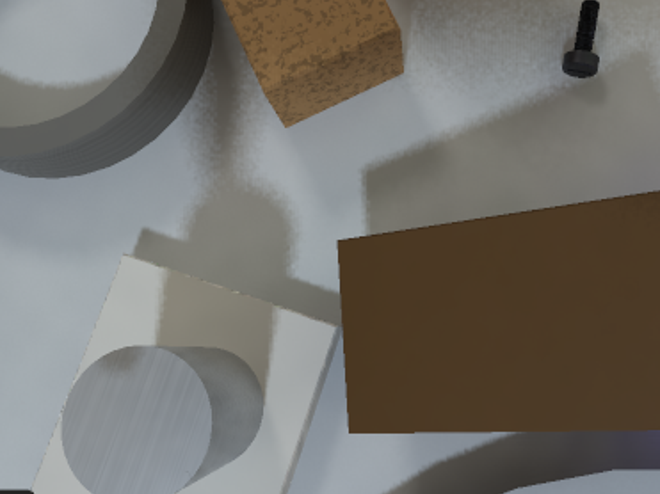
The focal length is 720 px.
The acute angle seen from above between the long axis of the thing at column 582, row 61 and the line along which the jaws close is 79°.
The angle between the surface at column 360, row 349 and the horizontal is 24°.
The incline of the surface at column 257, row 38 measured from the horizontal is 0°.
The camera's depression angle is 79°.
